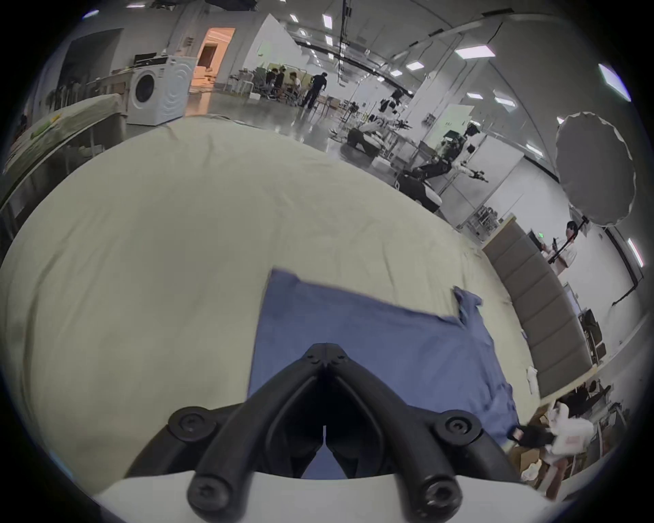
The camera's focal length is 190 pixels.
Give me the depth of pixel (372, 247). A rough figure will do.
approx. 43 cm

What's the spatial distance between pixel (349, 378) and pixel (343, 217)? A rough figure will do.
approx. 42 cm

Estimate how far from the lens pixel (483, 161) is. A rough figure will do.
approx. 218 cm

How far away does pixel (197, 223) sit from the point where this was shot? A rough figure will do.
approx. 26 cm

Using depth, how far is pixel (483, 161) from pixel (197, 223)? A rough figure will do.
approx. 371 cm

